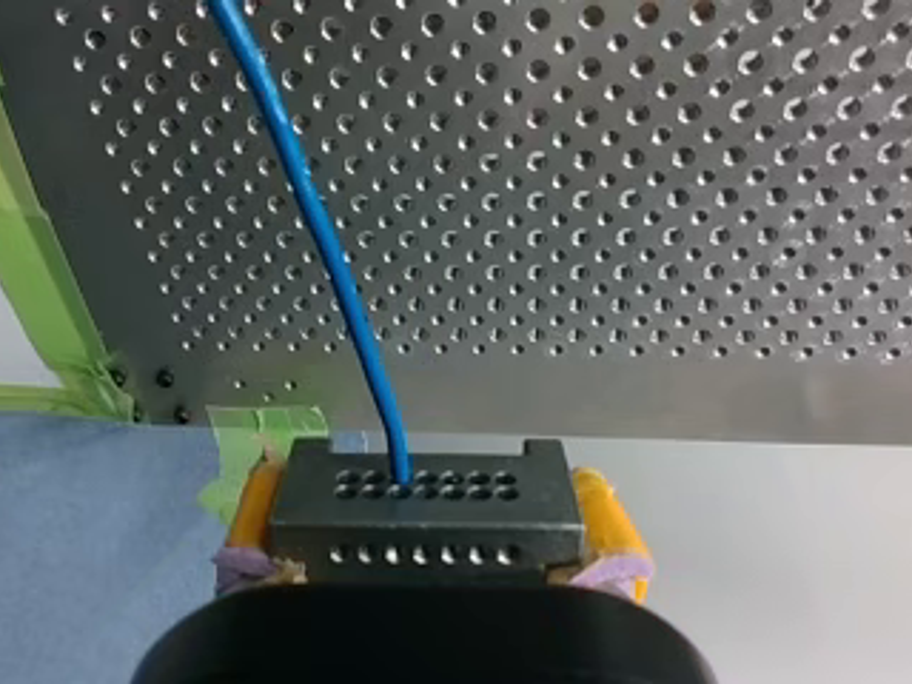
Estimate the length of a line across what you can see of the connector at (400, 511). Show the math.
Real size: about 4.1 cm
Endpoints: (266, 511), (579, 511)
Size in the image = 579 - 266 = 313 px
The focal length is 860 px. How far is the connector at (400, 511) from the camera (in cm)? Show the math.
Depth = focal length * real size / size in the image = 860 * 4.1 / 313 = 11.3 cm
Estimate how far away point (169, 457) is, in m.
0.60
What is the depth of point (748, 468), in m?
0.52
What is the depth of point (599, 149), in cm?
36.1
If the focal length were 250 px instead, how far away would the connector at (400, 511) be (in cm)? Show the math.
Depth = focal length * real size / size in the image = 250 * 4.1 / 313 = 3.3 cm
